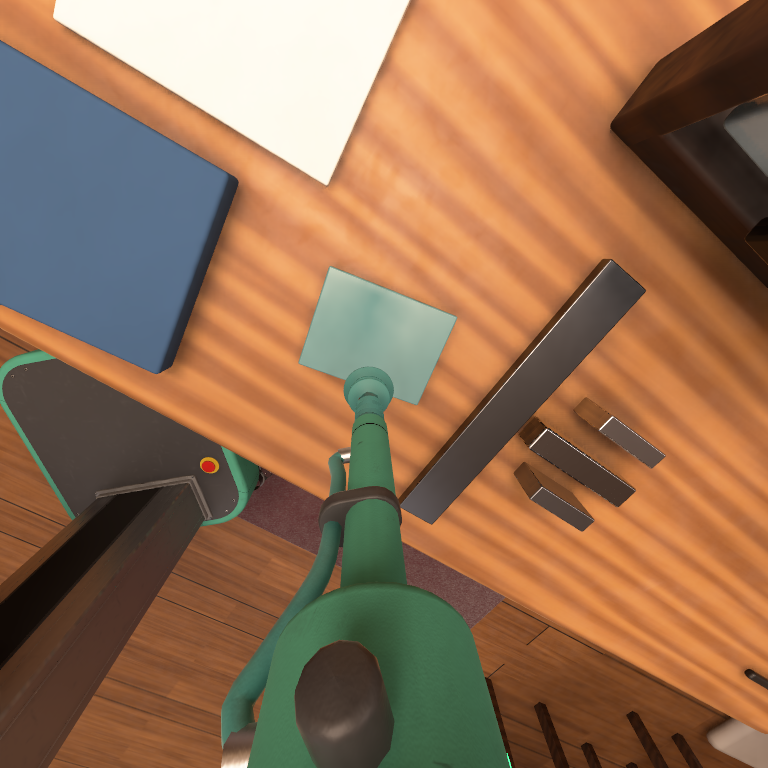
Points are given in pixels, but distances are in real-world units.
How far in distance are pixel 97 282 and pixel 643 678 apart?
8.358 ft

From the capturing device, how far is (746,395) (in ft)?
1.262

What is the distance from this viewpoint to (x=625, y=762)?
1.962 meters

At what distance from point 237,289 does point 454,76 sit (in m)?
0.253

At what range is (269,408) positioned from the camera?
0.375m

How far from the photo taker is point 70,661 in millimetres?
539

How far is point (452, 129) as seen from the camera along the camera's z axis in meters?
0.292

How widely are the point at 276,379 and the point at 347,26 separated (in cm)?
29.1

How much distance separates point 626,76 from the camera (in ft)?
0.926

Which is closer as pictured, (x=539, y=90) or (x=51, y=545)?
(x=539, y=90)

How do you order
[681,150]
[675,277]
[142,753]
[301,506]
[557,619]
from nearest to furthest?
[681,150], [675,277], [557,619], [301,506], [142,753]

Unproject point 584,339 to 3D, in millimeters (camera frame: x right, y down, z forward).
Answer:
(195, -43, 343)

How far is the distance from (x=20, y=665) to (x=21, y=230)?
0.619 metres

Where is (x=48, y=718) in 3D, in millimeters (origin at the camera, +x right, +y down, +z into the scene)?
(-472, 471, 497)

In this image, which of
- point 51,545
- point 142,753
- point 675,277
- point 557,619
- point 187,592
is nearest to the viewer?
point 675,277

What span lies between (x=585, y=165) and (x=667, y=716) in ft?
9.031

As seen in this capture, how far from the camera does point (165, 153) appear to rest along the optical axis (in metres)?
0.268

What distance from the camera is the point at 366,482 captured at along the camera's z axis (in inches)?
4.85

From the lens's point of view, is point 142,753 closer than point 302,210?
No

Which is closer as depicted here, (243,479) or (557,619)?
(557,619)

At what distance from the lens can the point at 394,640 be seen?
0.197ft

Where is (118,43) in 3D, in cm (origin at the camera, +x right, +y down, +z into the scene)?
(-19.6, -25.1, 26.1)

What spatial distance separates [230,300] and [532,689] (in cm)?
225.4
